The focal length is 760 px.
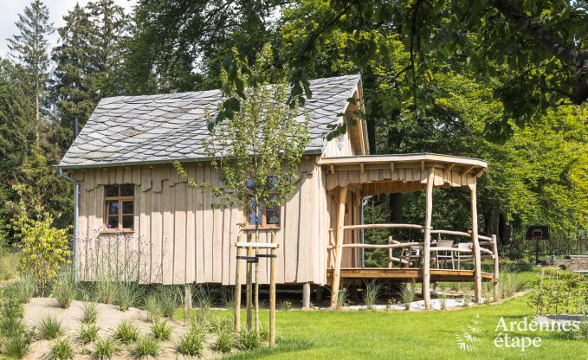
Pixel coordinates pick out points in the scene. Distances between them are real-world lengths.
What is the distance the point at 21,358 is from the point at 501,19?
23.3 feet

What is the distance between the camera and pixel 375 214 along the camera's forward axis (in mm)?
25609

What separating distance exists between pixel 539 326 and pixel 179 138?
385 inches

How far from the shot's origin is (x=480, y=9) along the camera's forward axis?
16.1ft

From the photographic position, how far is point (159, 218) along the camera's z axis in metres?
17.8

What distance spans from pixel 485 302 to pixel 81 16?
1655 inches

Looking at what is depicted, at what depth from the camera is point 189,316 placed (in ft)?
37.9

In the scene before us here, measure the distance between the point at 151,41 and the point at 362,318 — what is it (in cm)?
2209

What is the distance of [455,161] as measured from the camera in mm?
16562

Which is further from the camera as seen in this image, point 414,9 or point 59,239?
point 59,239

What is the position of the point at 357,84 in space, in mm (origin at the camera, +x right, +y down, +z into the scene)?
(1633, -2472, 19531)

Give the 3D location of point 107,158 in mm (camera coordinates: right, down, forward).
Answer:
(-4471, -510, 18156)

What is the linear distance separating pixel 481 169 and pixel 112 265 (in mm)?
8898

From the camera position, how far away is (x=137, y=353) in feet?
31.2

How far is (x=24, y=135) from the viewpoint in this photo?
156 feet

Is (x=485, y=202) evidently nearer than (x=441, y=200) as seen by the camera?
Yes

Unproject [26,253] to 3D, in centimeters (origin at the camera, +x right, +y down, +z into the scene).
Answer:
(-483, 132, 1363)

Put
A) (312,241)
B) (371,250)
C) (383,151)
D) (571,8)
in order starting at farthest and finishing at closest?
(383,151), (371,250), (312,241), (571,8)

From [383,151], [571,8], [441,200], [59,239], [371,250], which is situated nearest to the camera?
[571,8]

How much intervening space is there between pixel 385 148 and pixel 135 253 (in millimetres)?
14319

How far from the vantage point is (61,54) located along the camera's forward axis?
169ft

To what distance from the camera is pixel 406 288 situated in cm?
1712

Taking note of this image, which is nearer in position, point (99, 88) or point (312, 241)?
point (312, 241)
